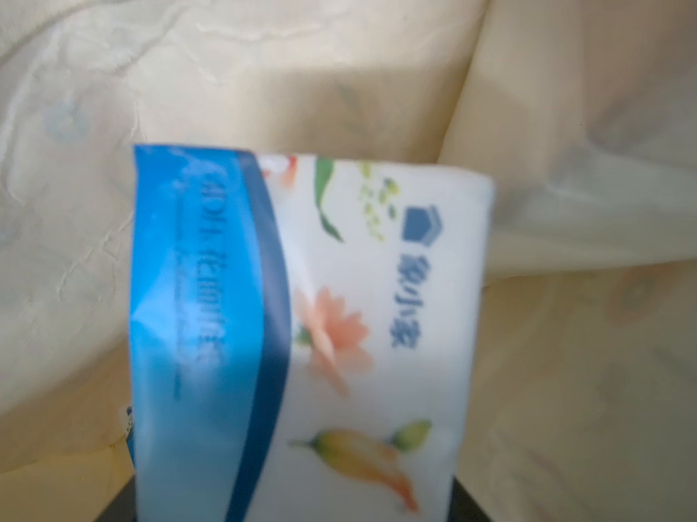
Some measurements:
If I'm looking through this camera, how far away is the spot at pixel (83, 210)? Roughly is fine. 0.12 m, roughly.
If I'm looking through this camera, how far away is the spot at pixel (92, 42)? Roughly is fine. 0.09 m, roughly.
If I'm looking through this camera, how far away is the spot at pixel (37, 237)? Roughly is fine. 0.11 m, roughly.
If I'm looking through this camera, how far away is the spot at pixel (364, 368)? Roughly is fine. 0.06 m, roughly.
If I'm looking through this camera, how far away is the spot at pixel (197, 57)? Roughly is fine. 0.10 m, roughly.
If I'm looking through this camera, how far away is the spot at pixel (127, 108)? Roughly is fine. 0.10 m, roughly.
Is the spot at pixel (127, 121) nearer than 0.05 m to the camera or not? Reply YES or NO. NO
